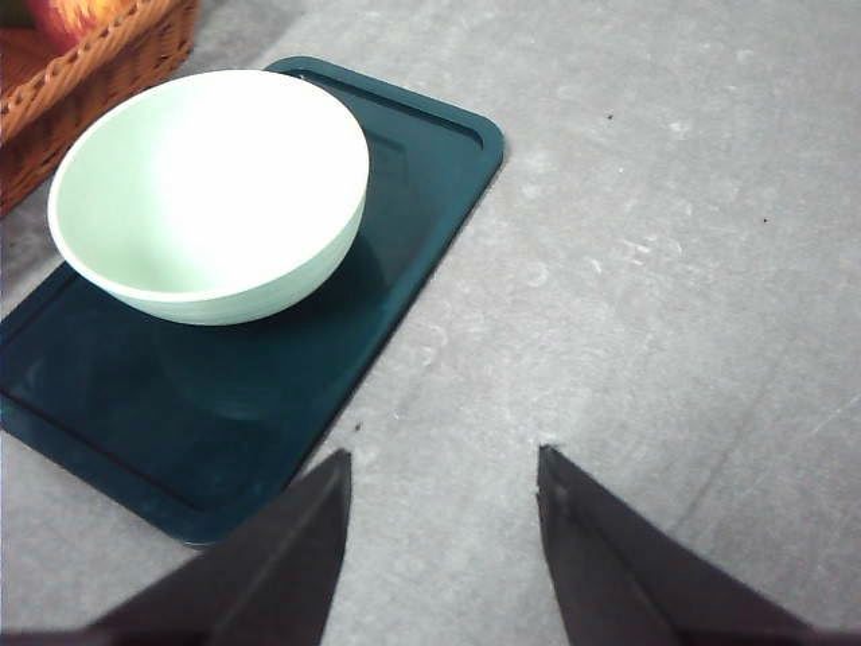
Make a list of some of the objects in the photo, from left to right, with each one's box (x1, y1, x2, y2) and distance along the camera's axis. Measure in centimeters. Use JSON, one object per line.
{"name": "brown wicker basket", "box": [0, 0, 199, 215], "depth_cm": 28.6}
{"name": "dark green tray", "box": [0, 58, 503, 544], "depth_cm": 26.2}
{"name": "light green bowl", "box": [48, 70, 369, 324], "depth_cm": 31.1}

